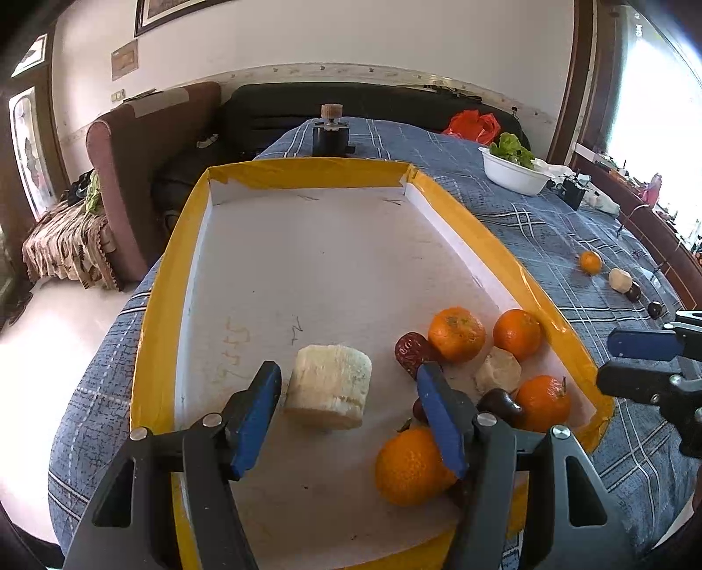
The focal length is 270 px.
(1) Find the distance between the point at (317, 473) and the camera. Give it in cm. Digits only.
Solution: 10.5
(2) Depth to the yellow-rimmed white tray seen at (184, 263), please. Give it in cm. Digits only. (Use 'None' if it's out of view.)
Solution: 16.2
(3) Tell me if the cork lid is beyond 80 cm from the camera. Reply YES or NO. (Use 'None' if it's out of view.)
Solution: NO
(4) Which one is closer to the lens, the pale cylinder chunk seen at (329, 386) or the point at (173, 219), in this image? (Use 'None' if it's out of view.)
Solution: pale cylinder chunk seen at (329, 386)
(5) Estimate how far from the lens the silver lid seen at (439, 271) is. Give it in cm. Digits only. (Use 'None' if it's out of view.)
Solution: None
